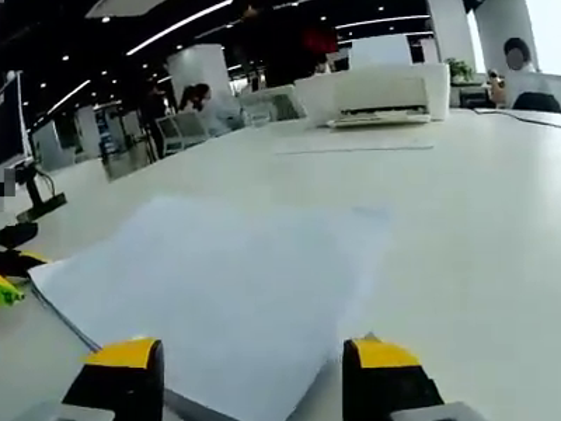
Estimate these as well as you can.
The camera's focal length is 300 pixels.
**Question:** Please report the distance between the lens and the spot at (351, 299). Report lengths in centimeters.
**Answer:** approx. 16.1 cm

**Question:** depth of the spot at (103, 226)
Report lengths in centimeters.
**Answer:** approx. 36.8 cm

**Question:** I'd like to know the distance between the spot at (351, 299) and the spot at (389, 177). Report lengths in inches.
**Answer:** approx. 8.6 in

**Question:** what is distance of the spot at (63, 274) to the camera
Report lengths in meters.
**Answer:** approx. 0.227 m

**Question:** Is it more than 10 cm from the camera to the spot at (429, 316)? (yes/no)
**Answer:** yes

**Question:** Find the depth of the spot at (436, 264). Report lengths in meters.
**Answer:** approx. 0.171 m

